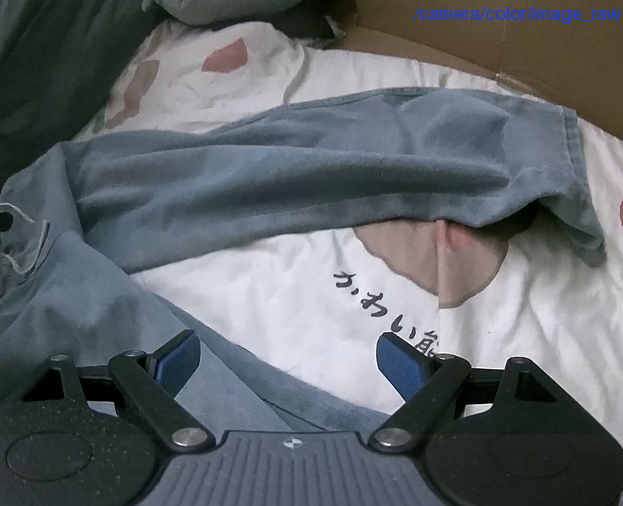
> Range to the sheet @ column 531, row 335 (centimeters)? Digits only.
20.6
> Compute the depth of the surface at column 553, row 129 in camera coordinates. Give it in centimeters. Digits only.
28.7
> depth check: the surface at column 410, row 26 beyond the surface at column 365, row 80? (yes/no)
Yes.
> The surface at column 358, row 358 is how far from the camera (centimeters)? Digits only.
23.0
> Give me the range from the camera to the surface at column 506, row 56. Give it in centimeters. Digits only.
36.4
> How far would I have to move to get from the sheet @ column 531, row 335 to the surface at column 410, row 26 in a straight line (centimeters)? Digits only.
49.9
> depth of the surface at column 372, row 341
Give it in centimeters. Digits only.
23.4
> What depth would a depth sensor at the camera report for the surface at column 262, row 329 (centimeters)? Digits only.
25.7
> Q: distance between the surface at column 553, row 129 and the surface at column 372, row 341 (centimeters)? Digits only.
29.4
